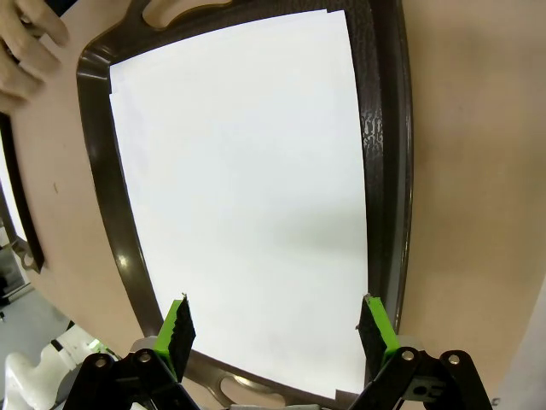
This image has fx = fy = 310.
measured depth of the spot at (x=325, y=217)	19.7cm
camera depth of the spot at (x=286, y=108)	18.2cm
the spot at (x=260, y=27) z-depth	16.9cm
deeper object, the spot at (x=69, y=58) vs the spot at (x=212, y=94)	the spot at (x=69, y=58)
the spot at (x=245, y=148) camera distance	20.6cm
